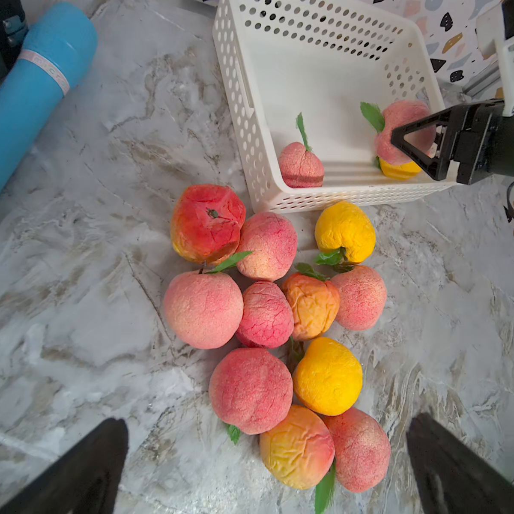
**Question:** The gripper tips — how far from the peach near (296, 446)? In inches, please. Round it. Number only.
**Answer:** 7

**Question:** The gripper tips — how far from the blue cylinder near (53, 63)? In inches, please. Round it. Number only.
**Answer:** 12

